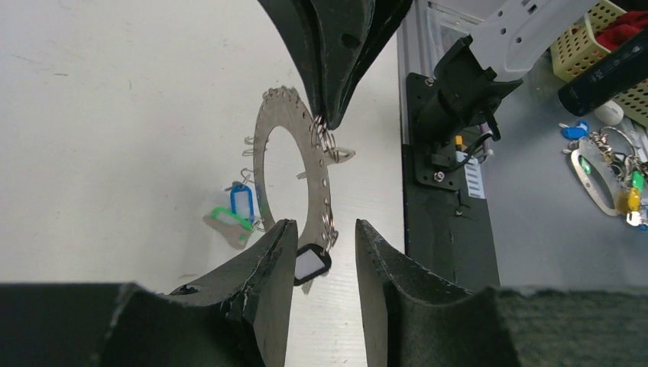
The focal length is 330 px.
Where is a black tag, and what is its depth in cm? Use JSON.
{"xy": [312, 264], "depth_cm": 20.3}
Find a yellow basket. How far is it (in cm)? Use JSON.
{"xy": [607, 34], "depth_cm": 67.1}
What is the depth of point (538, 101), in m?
0.605
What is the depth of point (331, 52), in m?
0.133
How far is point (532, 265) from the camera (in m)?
0.444
